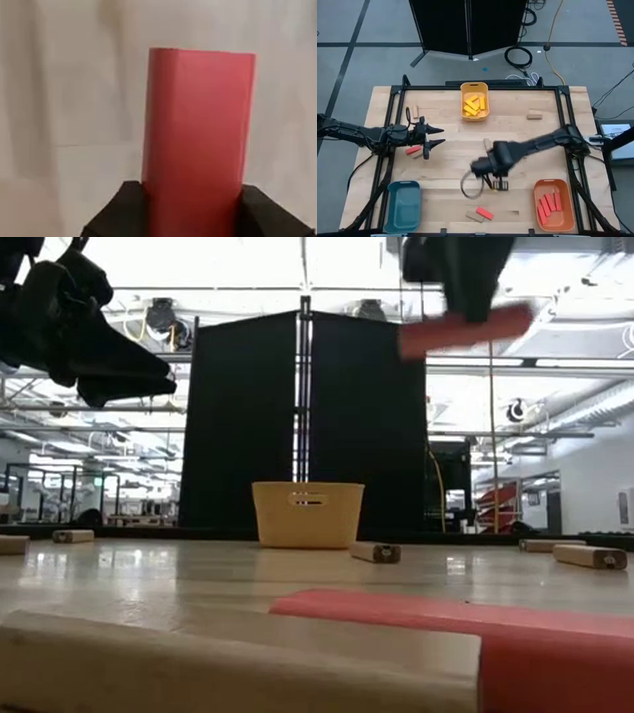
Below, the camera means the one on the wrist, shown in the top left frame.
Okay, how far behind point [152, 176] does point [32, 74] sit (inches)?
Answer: Point [32, 74] is more remote from the camera than point [152, 176] by 5.6 inches.
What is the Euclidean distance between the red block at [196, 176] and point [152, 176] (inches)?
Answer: A string stretched from the red block at [196, 176] to point [152, 176] would measure 0.4 inches.
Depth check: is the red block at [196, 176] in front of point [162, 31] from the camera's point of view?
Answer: Yes.
